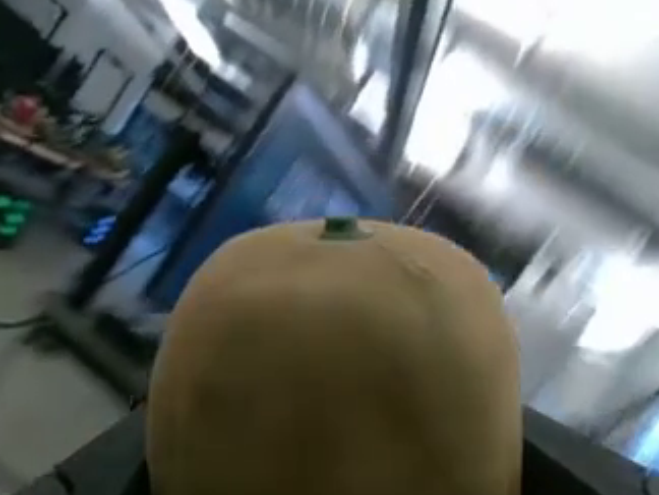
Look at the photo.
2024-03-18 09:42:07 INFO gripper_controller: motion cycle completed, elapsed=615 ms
Distance from point (198, 310) to the brown-green oval fruit seen at (334, 432) in inches?
=> 0.8 in.
Pick the farther one: point (200, 292) or point (554, 390).
=> Point (554, 390).
How much distance lies between point (200, 292) and point (31, 74), point to point in inches?
=> 203.1 in.
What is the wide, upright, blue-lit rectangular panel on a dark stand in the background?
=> A display screen
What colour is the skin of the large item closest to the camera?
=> The skin of the large item is tan.
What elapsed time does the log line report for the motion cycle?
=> 615 ms
Does the camera see the brown-green oval fruit seen at (334, 432) from a shorter distance than point (283, 188)?
=> Yes.
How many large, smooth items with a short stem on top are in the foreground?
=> There is one such item in the foreground.
